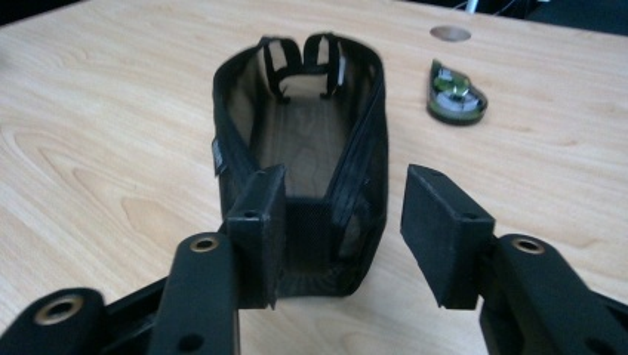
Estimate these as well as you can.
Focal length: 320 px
For this image, determine the depth of the open pouch near [296, 133]. Roughly is fine. Tell me briefly.
Close to 27 centimeters.
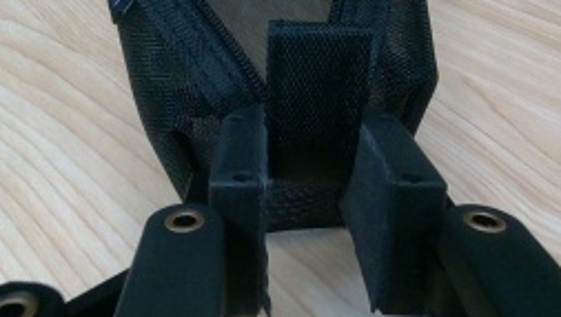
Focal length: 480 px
For this image, determine the depth of the spot at [360, 280]. Roughly is fine. Tell me briefly.
Close to 14 centimeters.
